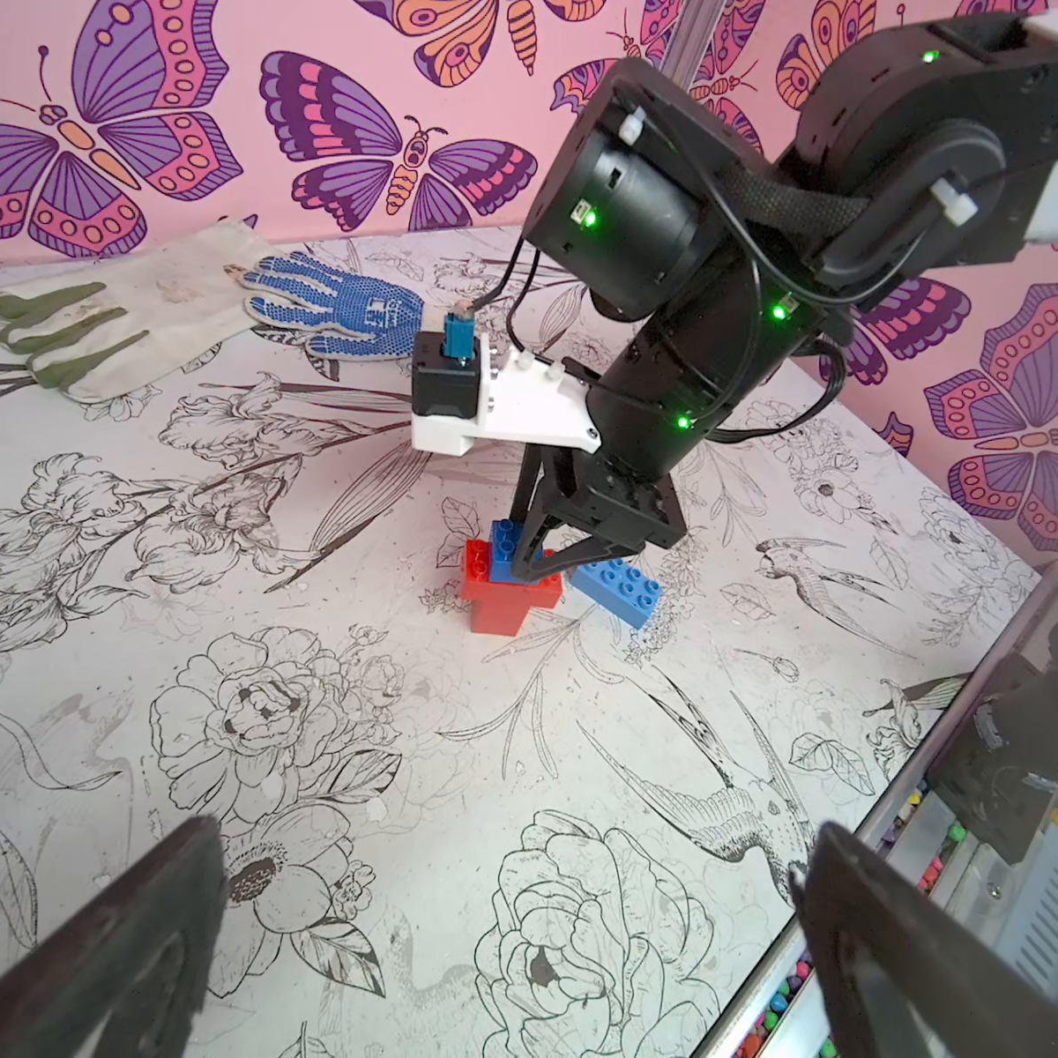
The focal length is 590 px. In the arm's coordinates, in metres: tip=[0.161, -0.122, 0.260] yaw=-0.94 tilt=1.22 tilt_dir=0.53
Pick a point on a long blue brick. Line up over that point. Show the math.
Long blue brick: at (618, 592)
Where the gripper would land: (382, 1011)
Gap right in the picture ≈ 0.133 m
Gap up in the picture ≈ 0.232 m
Picture right, in the arm's axes = (cos(yaw), sin(yaw)) = (cos(-0.94), sin(-0.94)) = (0.590, -0.808)
Picture up, in the arm's axes = (-sin(yaw), cos(yaw)) = (0.808, 0.590)
Move = gap right · picture right + gap up · picture up = 0.133 · (0.590, -0.808) + 0.232 · (0.808, 0.590) = (0.266, 0.029) m
Target = tip + move = (0.161, -0.122) + (0.266, 0.029) = (0.427, -0.093) m
Distance to move = √(0.266² + 0.029²) = 0.268 m
Already lined up (within 0.02 m)? 0.268 ≥ 0.02, so no
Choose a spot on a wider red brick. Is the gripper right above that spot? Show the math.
Wider red brick: at (477, 571)
Where the gripper would land: (382, 1011)
Gap right in the picture ≈ 0.022 m
Gap up in the picture ≈ 0.204 m
Picture right, in the arm's axes = (cos(yaw), sin(yaw)) = (cos(-0.94), sin(-0.94)) = (0.590, -0.808)
Picture up, in the arm's axes = (-sin(yaw), cos(yaw)) = (0.808, 0.590)
Move = gap right · picture right + gap up · picture up = 0.022 · (0.590, -0.808) + 0.204 · (0.808, 0.590) = (0.178, 0.103) m
Target = tip + move = (0.161, -0.122) + (0.178, 0.103) = (0.339, -0.019) m
Distance to move = √(0.178² + 0.103²) = 0.206 m
Lined up (within 0.02 m)? 0.206 ≥ 0.02, so no
